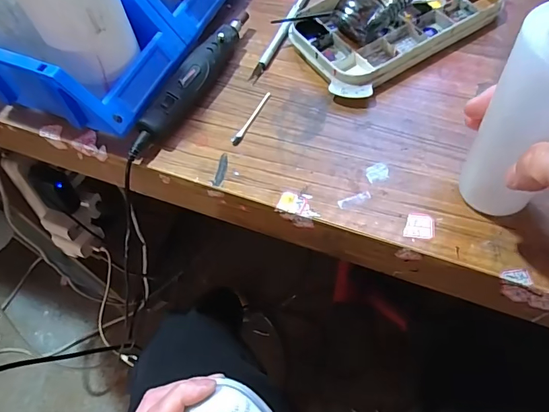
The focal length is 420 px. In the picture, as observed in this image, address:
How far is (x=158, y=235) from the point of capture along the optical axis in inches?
42.08

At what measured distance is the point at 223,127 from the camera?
0.35 metres

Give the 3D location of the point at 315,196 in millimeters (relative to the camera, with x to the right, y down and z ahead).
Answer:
(30, -7, 315)

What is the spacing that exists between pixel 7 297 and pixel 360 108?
1.11 meters

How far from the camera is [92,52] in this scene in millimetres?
315

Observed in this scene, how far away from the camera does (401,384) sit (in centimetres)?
91.4

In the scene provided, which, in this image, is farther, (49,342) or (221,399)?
(49,342)

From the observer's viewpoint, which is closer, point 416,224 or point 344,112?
point 416,224

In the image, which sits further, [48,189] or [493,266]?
[48,189]

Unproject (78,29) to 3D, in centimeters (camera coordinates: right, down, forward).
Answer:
(-13.9, -12.5, 29.9)

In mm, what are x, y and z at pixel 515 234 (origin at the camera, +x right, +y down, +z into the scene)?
(166, 20, 291)

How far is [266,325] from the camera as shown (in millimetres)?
1006

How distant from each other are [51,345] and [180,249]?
0.38m

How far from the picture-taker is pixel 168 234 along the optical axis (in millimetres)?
1073

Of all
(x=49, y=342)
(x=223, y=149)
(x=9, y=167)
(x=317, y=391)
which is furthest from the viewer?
(x=49, y=342)

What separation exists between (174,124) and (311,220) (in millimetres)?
138

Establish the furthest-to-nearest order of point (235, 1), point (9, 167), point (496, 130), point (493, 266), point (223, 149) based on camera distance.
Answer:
1. point (9, 167)
2. point (235, 1)
3. point (223, 149)
4. point (493, 266)
5. point (496, 130)

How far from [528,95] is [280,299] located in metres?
0.87

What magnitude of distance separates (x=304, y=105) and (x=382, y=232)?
13.3 cm

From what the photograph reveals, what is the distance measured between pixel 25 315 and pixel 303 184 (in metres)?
1.07

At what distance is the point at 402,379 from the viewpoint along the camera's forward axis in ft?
3.01

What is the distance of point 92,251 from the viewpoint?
2.148 ft

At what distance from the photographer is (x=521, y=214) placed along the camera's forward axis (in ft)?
0.98
